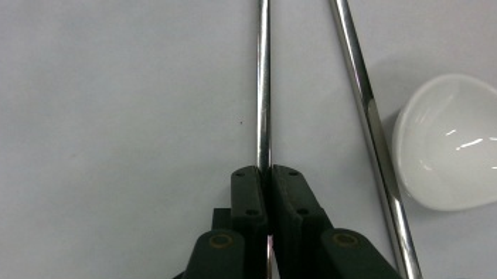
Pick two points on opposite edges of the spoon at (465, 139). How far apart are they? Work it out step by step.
Physical size ≈ 4.4 cm
Edge pixels: (465, 77), (465, 208)
Size in the image = 208 − 77 = 131 px
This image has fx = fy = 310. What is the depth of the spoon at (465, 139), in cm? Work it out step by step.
Distance = focal length × physical size / size in the image = 310 × 4.4 / 131 = 10.4 cm
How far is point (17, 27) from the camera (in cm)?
10.5
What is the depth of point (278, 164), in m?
0.109
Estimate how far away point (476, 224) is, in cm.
11.4
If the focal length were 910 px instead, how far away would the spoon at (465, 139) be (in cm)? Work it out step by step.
Distance = focal length × physical size / size in the image = 910 × 4.4 / 131 = 30.6 cm
